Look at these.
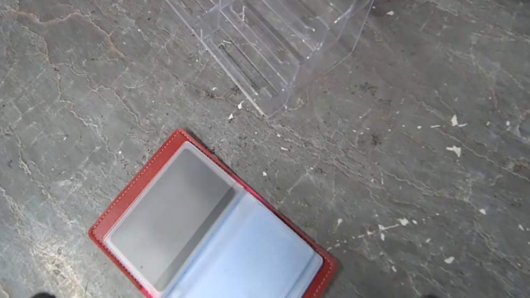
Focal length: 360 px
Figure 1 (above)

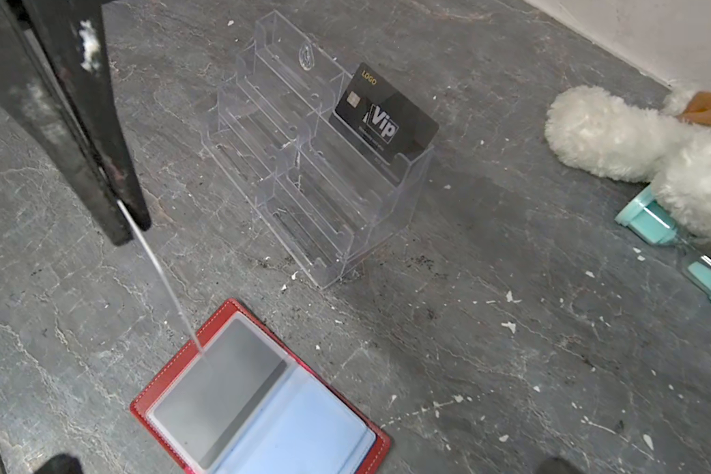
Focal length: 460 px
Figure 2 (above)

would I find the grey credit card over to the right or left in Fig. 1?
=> Left.
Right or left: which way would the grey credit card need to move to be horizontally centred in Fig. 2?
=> Right.
